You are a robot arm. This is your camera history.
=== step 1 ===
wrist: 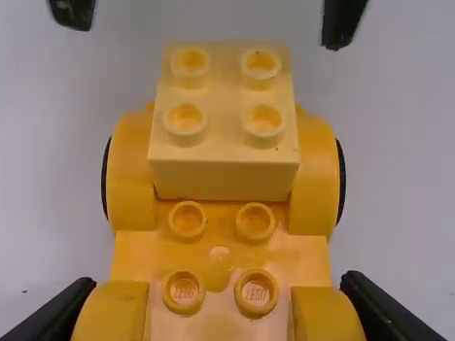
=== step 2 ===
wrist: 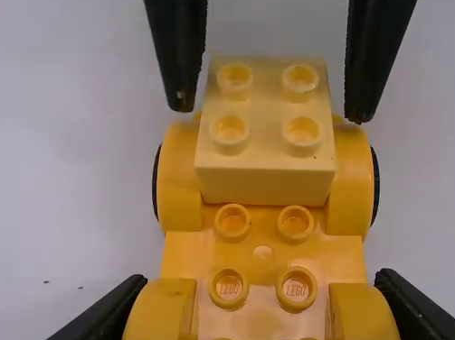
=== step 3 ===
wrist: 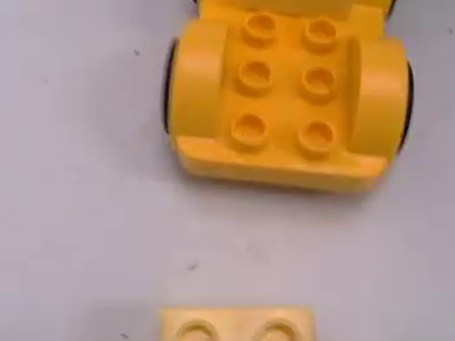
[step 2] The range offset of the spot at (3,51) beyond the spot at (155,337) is 9.7 centimetres.
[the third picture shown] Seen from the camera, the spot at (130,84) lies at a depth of 15.8 centimetres.
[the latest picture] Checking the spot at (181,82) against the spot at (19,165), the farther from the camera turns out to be the spot at (19,165).
